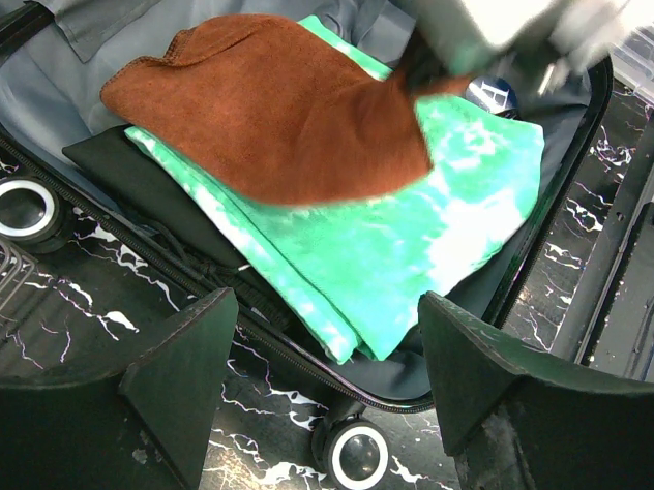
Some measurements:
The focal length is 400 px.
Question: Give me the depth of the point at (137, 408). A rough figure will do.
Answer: 0.08 m

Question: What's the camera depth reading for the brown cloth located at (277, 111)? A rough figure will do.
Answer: 0.33 m

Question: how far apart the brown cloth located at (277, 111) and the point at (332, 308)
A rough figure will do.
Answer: 0.17 m

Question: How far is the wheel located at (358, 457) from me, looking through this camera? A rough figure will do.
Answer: 0.31 m

